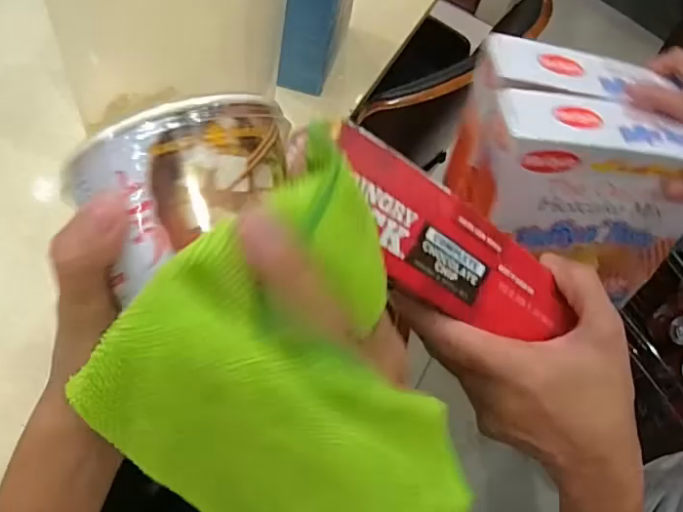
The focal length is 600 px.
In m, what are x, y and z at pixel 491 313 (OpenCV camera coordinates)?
(0.073, 0.026, 0.285)

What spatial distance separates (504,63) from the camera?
0.338 m

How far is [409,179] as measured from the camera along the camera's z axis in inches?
10.42

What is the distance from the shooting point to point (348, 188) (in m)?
0.216

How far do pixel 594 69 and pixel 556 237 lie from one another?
11.7 cm

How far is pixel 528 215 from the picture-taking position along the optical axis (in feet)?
1.201

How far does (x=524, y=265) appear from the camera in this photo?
0.950ft

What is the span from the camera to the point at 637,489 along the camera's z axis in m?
0.294

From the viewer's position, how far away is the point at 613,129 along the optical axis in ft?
1.051

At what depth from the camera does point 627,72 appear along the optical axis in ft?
1.128

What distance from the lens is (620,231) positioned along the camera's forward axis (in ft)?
1.260

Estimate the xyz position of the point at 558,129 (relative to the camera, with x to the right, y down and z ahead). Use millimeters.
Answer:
(124, -75, 320)

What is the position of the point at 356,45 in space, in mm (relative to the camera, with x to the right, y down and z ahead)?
(25, -248, 674)
